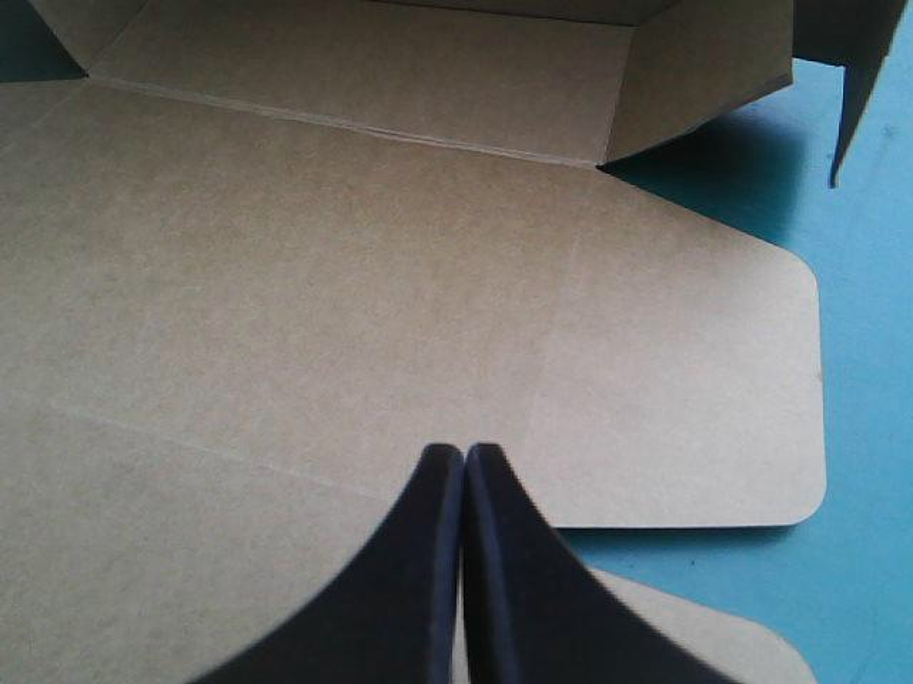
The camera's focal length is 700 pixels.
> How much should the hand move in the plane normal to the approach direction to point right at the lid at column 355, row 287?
Move the gripper 1.7 inches left and 0.8 inches down.
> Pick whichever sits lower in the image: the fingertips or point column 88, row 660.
Point column 88, row 660 is lower in the image.
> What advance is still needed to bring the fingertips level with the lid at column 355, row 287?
6.8 inches forward.
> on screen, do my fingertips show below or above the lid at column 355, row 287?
In the photo, the fingertips are below the lid at column 355, row 287.
